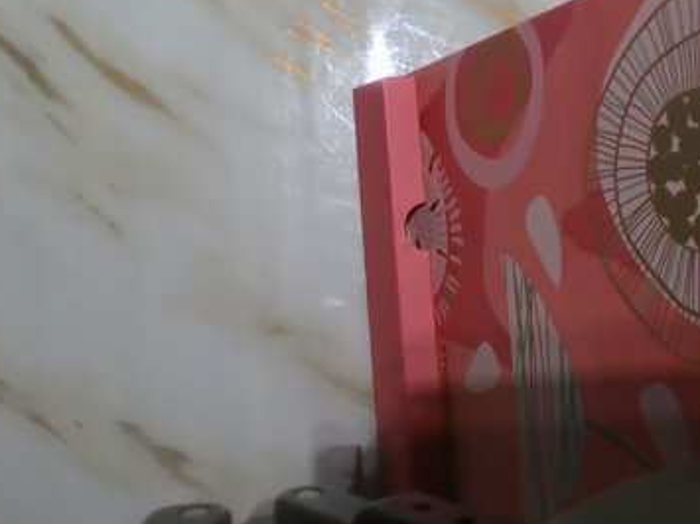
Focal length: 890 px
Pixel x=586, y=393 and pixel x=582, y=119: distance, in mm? Around 92 mm
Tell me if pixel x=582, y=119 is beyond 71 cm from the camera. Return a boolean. False
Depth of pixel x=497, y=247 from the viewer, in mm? Around 345 mm
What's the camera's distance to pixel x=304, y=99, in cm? Around 42.4 cm
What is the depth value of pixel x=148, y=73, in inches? Around 16.8 in
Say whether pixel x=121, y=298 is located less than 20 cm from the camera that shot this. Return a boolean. False
